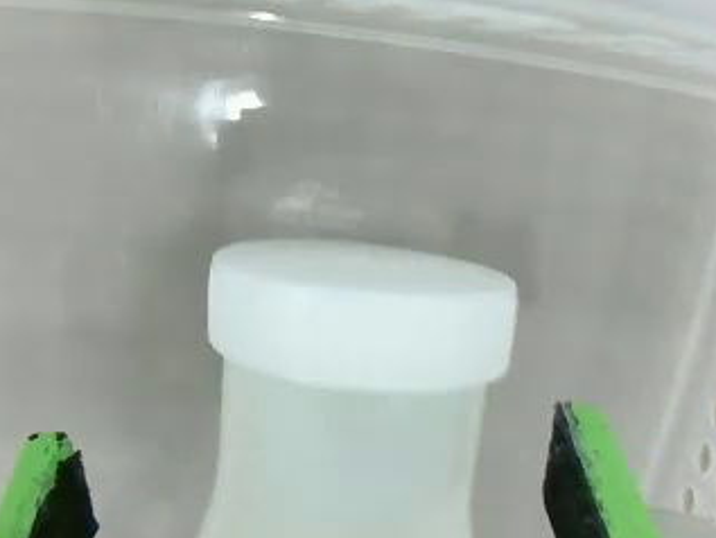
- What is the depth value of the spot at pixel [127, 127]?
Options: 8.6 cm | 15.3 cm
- 15.3 cm
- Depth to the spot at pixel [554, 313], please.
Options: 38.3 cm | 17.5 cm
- 17.5 cm
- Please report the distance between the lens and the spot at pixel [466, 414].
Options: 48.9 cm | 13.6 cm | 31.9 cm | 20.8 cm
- 13.6 cm
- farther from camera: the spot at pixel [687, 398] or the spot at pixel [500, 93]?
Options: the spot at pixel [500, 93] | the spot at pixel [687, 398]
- the spot at pixel [687, 398]
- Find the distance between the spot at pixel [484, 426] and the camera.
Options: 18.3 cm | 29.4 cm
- 18.3 cm
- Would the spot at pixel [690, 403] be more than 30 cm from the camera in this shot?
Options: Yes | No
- No
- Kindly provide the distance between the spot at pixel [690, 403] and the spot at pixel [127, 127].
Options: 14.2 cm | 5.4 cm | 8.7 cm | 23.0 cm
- 14.2 cm
